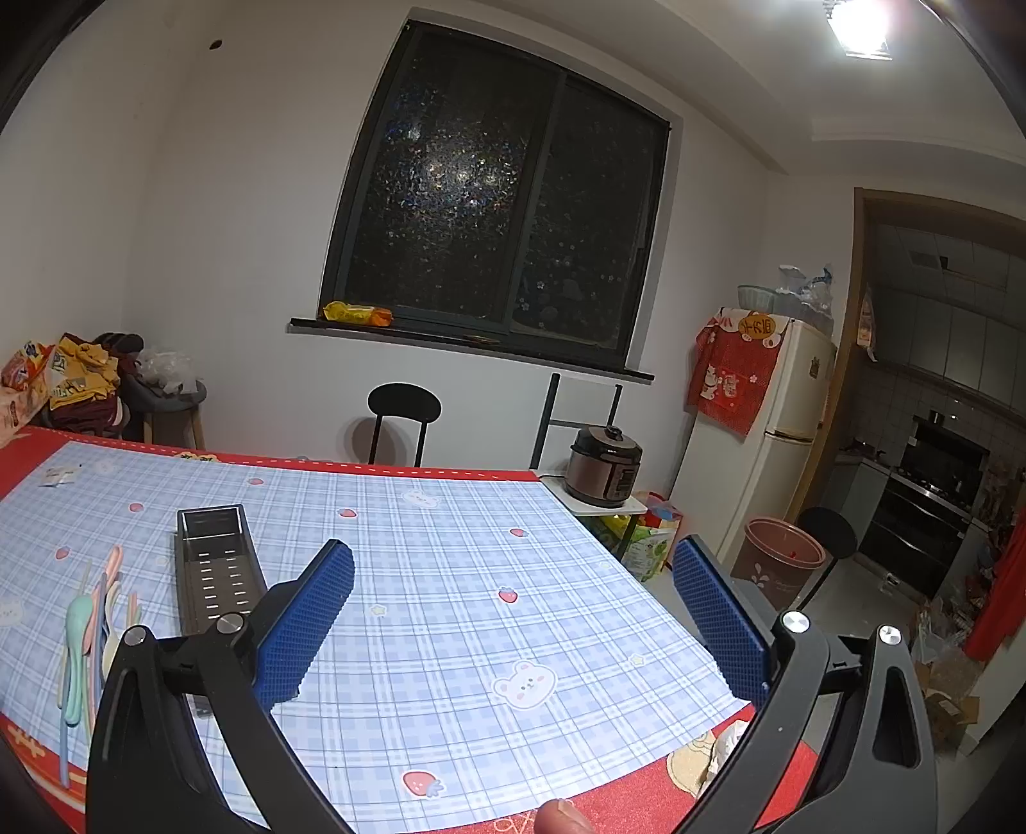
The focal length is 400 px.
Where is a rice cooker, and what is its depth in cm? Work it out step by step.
Location: (606, 475)
Opposite edges: (594, 505), (611, 426)
Span in pixels = √((611 - 594)² + (505 - 426)²) = 81 px
Real span ≈ 31.2 cm
Depth = focal length × real span / span in pixels = 400 × 31.2 / 81 = 154.1 cm
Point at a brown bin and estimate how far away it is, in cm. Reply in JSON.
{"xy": [780, 559], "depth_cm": 73.7}
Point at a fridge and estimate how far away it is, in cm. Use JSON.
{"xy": [770, 437], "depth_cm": 141.8}
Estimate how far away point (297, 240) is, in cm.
112.1
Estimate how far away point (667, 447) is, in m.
2.046
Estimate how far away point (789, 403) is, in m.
1.386
